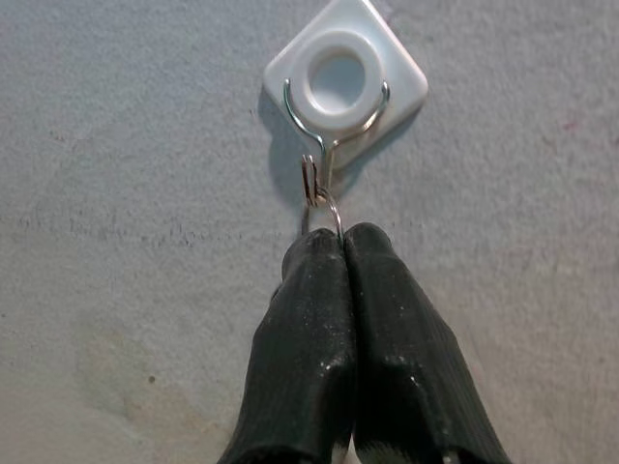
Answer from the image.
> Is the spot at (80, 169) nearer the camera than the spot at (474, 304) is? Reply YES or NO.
NO
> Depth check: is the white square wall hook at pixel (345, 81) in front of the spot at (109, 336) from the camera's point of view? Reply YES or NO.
YES
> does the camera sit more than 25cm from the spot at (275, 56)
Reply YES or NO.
NO
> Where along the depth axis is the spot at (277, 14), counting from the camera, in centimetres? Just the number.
13.1
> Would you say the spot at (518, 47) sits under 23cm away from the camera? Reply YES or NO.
YES
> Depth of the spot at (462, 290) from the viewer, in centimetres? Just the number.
12.6
